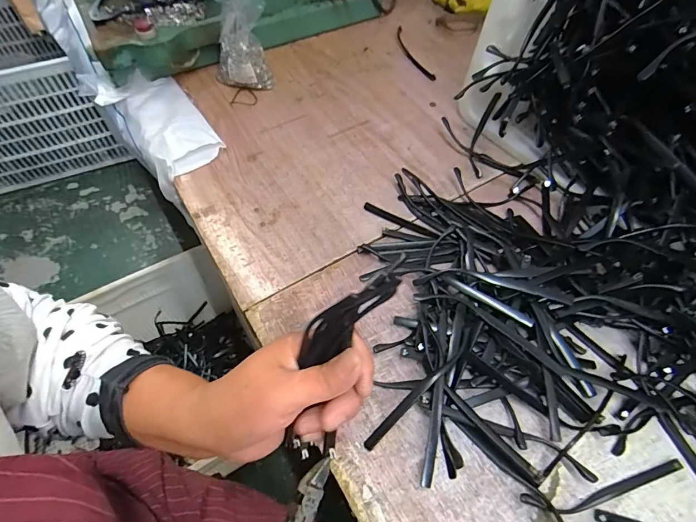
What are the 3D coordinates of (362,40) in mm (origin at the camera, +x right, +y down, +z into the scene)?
(23, -342, 637)

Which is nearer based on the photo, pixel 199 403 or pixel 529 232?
pixel 199 403

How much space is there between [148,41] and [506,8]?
16.38 inches

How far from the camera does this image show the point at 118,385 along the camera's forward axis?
263 millimetres

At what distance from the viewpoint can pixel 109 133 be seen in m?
1.402

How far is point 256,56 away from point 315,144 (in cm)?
14.7

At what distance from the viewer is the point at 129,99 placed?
1.818 feet

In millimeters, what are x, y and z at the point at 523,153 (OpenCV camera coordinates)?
(217, -133, 507)

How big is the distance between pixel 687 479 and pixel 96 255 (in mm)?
1444

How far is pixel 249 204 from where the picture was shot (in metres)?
0.461

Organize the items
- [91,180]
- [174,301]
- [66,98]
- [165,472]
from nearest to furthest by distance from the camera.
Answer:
[165,472]
[174,301]
[66,98]
[91,180]

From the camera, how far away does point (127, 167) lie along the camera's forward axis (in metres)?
1.497

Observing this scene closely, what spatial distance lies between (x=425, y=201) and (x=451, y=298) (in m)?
0.130

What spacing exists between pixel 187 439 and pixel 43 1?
871 mm

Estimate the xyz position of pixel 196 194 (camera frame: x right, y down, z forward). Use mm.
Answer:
(-174, -77, 472)

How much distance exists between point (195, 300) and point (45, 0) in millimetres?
666

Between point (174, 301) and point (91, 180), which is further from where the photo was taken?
point (91, 180)

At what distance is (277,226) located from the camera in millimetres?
448

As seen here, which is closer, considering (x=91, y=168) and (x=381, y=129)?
(x=381, y=129)

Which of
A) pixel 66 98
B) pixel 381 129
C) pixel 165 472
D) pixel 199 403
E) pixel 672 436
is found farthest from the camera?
pixel 66 98

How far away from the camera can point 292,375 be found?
0.239 m

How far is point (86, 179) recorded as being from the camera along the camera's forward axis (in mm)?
1472

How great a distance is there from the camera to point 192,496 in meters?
0.379
